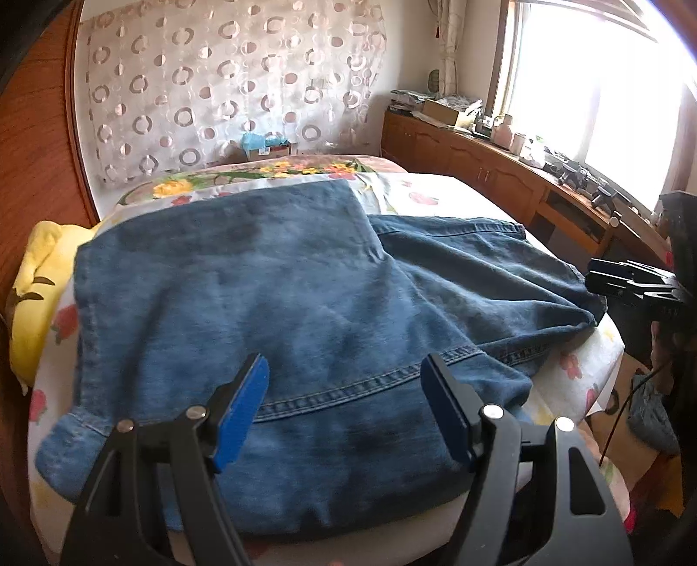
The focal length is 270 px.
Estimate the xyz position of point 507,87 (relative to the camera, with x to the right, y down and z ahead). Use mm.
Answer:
(1194, -1496, 1282)

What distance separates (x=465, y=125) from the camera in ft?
4.76

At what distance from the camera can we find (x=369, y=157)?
1452 millimetres

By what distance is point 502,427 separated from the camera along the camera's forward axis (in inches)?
2.43

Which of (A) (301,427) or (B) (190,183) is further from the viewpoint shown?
(B) (190,183)

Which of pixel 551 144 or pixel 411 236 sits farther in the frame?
pixel 551 144

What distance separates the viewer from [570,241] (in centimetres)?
103.8

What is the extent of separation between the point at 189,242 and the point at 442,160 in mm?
1785

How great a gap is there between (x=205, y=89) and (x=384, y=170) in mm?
1362

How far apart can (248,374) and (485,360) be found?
0.14m

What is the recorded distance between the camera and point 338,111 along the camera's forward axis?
1.75m

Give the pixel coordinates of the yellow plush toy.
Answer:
(35, 296)

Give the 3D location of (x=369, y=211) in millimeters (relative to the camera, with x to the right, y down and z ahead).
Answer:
(31, -102, 340)

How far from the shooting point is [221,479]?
9.4cm

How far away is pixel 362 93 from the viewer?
1696 millimetres

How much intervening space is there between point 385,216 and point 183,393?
0.879 feet

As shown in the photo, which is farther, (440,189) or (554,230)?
(554,230)

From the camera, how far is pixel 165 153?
55.86 inches
